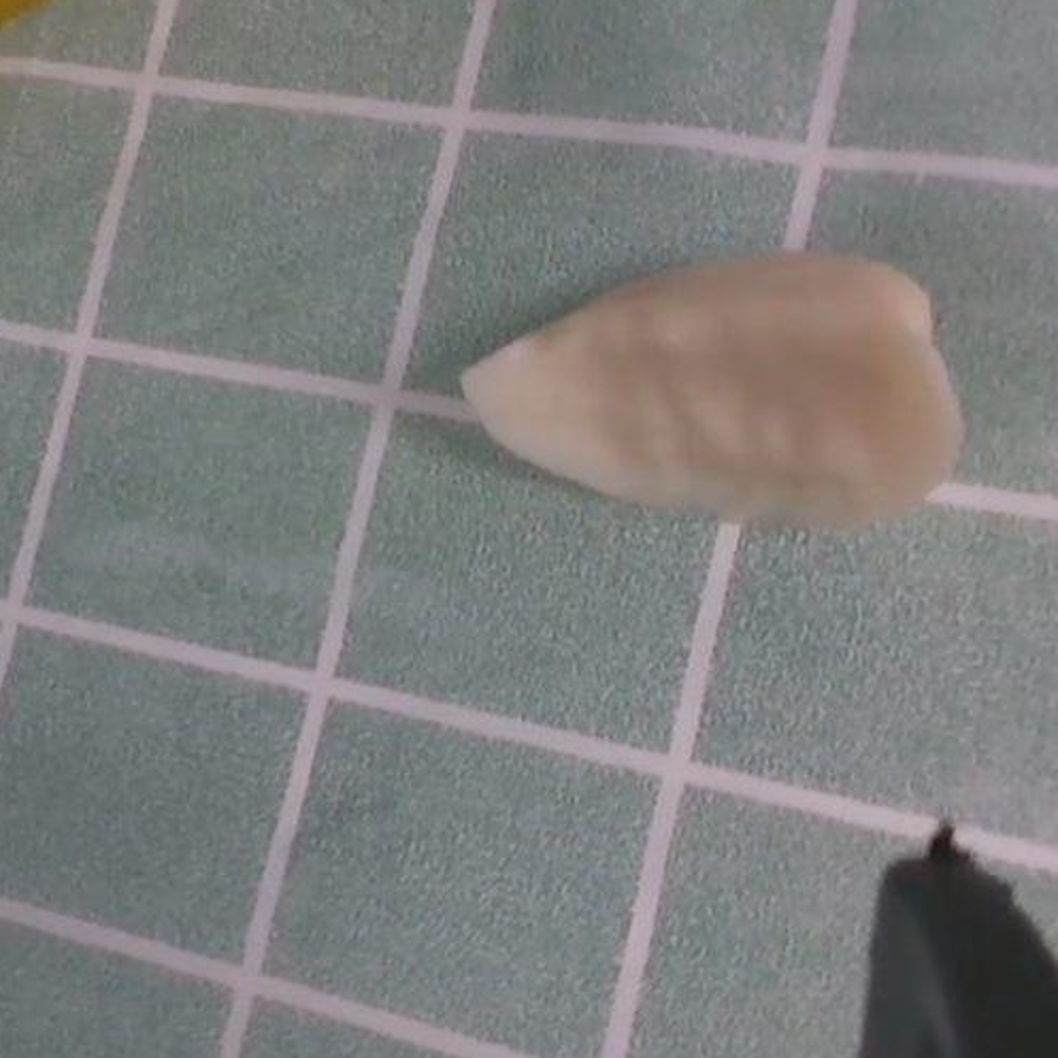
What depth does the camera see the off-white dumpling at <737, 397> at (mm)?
229 millimetres
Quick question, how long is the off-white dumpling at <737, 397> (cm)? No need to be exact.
6 centimetres
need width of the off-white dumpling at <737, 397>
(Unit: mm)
32 millimetres
